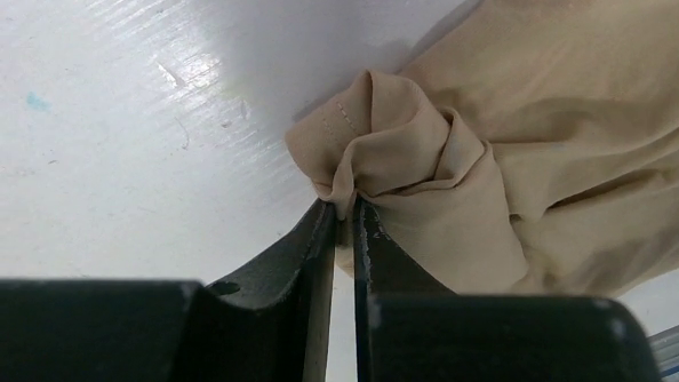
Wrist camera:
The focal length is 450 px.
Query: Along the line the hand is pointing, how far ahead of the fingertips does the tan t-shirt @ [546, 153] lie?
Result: 0.023 m
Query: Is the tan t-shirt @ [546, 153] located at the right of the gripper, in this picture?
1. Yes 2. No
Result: 1
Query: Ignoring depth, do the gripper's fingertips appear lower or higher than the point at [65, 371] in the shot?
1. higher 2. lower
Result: 1
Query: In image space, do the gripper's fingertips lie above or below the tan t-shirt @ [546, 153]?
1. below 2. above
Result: 1
